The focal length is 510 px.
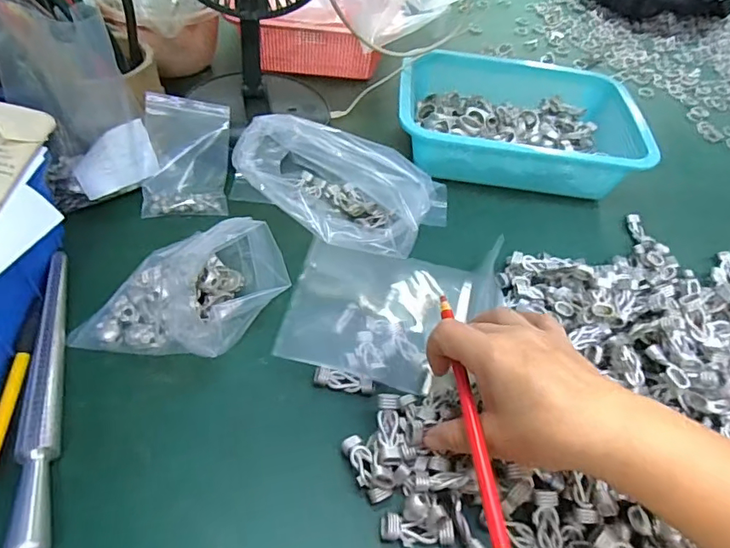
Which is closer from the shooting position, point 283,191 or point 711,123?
point 283,191

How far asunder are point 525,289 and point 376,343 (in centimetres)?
14.5

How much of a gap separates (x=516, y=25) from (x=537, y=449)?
32.12 inches

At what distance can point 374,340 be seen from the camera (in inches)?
15.96

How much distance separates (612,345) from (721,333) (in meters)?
0.10

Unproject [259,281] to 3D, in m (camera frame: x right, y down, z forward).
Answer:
(-0.082, 0.006, 0.396)

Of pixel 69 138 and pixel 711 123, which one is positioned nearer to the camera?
pixel 69 138

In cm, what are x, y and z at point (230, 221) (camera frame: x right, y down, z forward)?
(-9.3, -3.6, 35.2)

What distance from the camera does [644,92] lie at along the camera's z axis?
0.75m

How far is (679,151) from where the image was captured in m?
0.68

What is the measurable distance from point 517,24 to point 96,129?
73.7 cm

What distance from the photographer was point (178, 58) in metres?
0.59

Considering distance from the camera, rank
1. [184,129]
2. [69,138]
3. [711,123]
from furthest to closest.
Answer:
[711,123] > [184,129] > [69,138]

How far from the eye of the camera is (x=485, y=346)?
0.29m

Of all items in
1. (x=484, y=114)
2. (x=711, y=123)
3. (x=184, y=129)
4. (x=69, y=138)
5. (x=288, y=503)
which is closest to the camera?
(x=288, y=503)

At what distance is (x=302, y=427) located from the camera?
36.2cm

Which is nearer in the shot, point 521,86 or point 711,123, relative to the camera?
point 521,86

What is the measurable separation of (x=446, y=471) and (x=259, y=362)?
15.9 centimetres

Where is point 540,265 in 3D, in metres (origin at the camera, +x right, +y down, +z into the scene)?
(0.163, -0.008, 0.470)

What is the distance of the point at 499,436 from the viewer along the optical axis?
0.28 meters

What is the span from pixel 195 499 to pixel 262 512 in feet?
0.14

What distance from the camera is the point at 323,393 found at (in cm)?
37.9

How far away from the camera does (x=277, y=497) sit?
333mm
